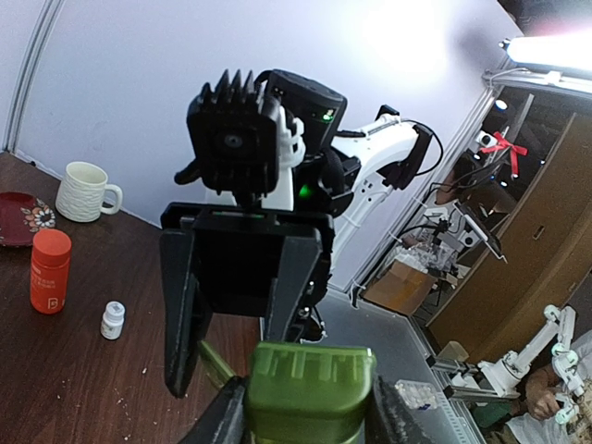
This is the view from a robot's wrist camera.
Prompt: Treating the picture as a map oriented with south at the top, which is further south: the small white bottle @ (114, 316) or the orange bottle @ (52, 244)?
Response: the orange bottle

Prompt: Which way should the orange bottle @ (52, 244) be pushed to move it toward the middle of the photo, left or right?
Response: right

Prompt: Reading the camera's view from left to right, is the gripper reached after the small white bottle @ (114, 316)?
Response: yes

